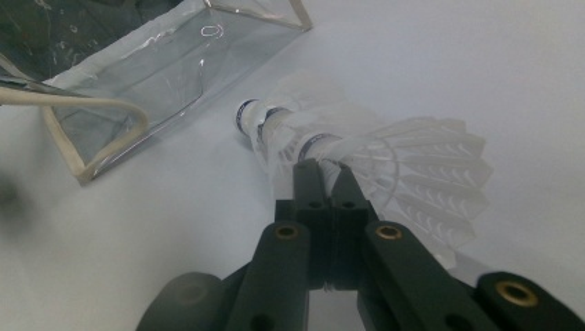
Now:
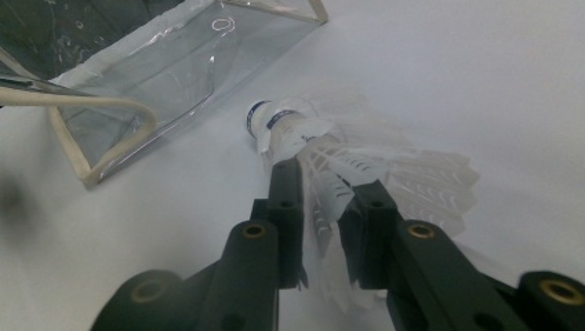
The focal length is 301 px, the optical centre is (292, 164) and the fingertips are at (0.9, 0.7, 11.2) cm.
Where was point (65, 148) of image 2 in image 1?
[60, 146]
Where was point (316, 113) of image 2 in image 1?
[304, 110]
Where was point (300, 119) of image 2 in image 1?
[289, 115]
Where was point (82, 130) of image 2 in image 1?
[75, 130]
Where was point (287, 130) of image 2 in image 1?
[278, 126]
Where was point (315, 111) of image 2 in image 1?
[303, 109]
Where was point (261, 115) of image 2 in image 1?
[251, 113]
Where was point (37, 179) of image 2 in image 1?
[32, 177]
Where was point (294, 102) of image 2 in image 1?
[283, 101]
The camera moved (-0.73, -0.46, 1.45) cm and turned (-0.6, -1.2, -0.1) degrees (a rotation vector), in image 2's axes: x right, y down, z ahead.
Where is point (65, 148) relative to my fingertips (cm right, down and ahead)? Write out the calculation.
Same point in image 1: (60, 146)
Lens distortion: small
Corrected for the turn = (60, 146) rotated by (0.6, 1.2, 0.1) degrees = (70, 143)
Parallax in x = 70 - 65 = 5 px, too small to triangulate
Estimated depth ~ 24.5 cm
Right of the camera ~ -18.7 cm
Down from the camera ~ -1.4 cm
From the fingertips = (right, down, depth) - fingertips = (-18.7, -1.4, 24.5) - (0.9, 0.7, 11.2) = (-19.6, -2.1, 13.3) cm
Between the fingers? no
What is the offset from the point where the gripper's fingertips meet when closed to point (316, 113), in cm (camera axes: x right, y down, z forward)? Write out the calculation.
Same point in image 1: (304, 110)
Lens distortion: small
Corrected for the turn = (304, 110) rotated by (0.6, 1.2, 0.1) degrees = (310, 107)
Parallax in x = 310 - 316 = -6 px, too small to triangulate
Estimated depth ~ 17.3 cm
Right of the camera = (x - centre x) * depth / focal length = (316 - 292) * 17.3 / 301 = 1.4 cm
Down from the camera = (y - centre y) * depth / focal length = (113 - 164) * 17.3 / 301 = -2.9 cm
From the fingertips = (right, down, depth) - fingertips = (1.4, -2.9, 17.3) - (0.9, 0.7, 11.2) = (0.5, -3.6, 6.1) cm
Between the fingers? no
